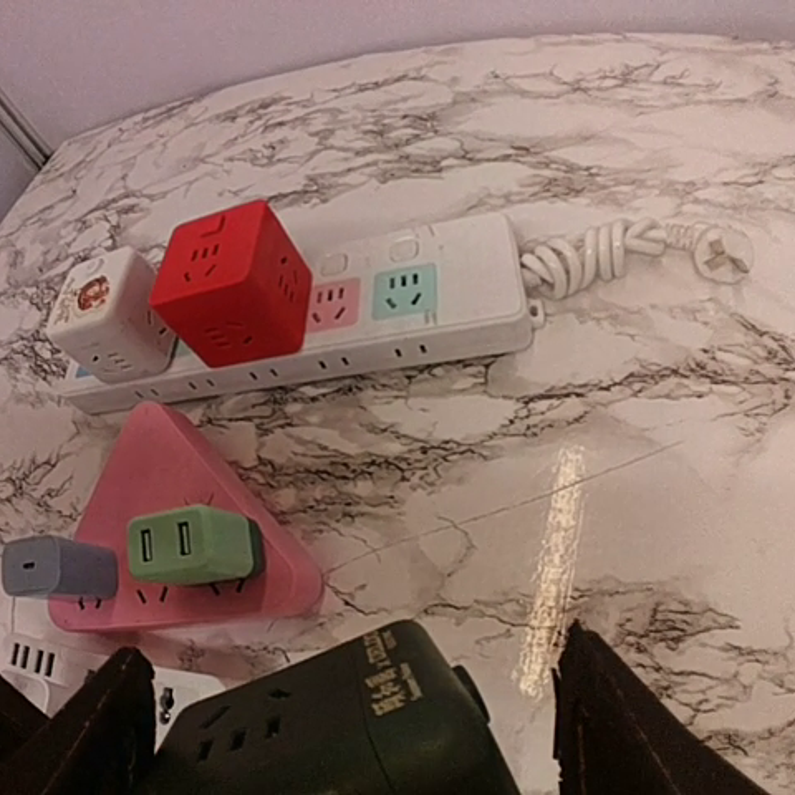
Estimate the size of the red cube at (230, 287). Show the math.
Actual span ≈ 7.9 cm
Edges: (208, 215), (252, 359)
Apparent span = √((252 − 208)² + (359 − 215)²) = 151 px
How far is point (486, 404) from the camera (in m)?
0.277
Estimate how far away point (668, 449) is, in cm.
23.0
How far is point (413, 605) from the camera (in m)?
0.238
